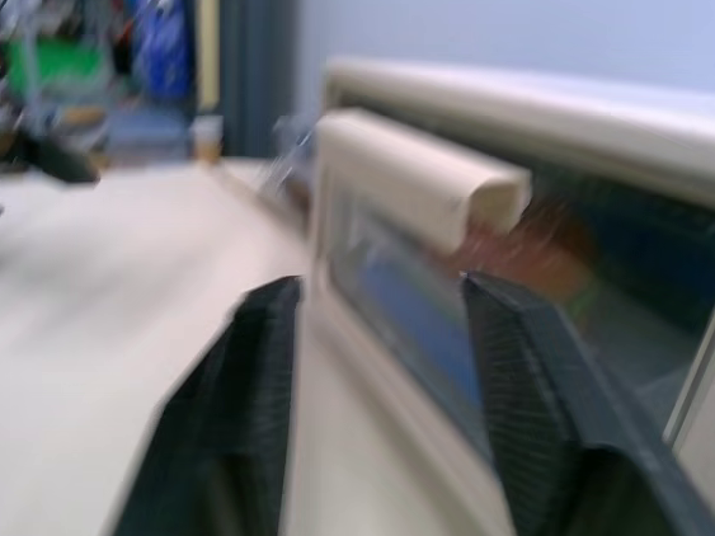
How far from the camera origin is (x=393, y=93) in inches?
9.55

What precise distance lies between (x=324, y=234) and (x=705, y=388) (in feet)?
0.755

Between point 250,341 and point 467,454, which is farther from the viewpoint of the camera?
point 467,454

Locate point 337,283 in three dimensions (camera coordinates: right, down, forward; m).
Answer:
(-0.013, 0.010, 0.326)

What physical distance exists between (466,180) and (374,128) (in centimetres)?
7.9

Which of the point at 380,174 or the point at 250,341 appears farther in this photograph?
the point at 380,174

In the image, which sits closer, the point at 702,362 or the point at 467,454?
the point at 702,362

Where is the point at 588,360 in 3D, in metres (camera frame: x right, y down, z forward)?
(0.030, 0.012, 0.065)

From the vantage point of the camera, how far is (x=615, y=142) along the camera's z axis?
14.2 cm

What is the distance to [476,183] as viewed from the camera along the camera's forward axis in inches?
5.96

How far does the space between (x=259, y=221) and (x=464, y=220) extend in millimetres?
449

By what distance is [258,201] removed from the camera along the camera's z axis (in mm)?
640

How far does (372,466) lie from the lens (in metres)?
0.258

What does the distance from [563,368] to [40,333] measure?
0.384 m

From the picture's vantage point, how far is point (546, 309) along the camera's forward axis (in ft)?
0.249

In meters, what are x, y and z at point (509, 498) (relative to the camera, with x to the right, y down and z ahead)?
(0.022, 0.033, 0.072)

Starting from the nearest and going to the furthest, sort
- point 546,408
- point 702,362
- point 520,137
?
point 546,408
point 702,362
point 520,137

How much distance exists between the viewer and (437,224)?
6.27 inches

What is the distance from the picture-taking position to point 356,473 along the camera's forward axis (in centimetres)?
25.4

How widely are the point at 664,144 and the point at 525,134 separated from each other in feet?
0.187

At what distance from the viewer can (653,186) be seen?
14.4 centimetres

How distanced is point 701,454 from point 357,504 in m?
0.152

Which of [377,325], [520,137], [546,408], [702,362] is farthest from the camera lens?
[377,325]
